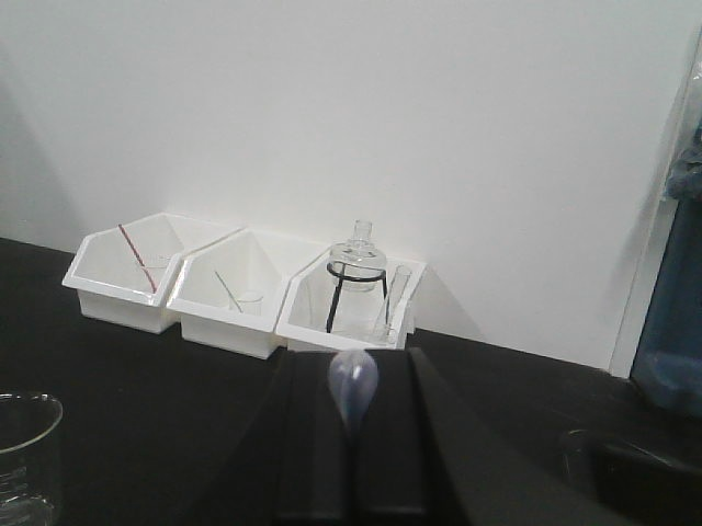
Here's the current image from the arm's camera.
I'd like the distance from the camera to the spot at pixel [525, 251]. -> Roughly 81.0 cm
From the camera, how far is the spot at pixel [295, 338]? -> Roughly 68.4 cm
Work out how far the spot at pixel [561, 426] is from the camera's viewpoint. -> Roughly 66.2 cm
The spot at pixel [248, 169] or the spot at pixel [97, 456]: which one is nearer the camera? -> The spot at pixel [97, 456]
